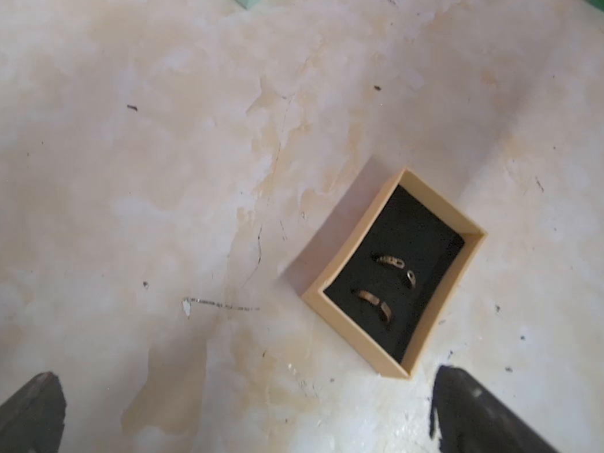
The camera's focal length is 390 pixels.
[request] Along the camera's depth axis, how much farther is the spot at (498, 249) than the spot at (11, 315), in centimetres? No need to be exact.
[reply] From the camera, the spot at (498, 249) is more distant than the spot at (11, 315) by 8 cm.
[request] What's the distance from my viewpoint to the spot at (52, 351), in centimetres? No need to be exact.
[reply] The spot at (52, 351) sits 15 cm from the camera.
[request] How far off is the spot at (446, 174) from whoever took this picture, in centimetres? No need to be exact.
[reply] From the lens, the spot at (446, 174) is about 24 cm away.
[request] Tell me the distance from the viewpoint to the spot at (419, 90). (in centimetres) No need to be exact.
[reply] The estimated depth of the spot at (419, 90) from the camera is 25 cm.
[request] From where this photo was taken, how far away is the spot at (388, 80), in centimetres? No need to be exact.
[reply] The camera is separated from the spot at (388, 80) by 25 cm.
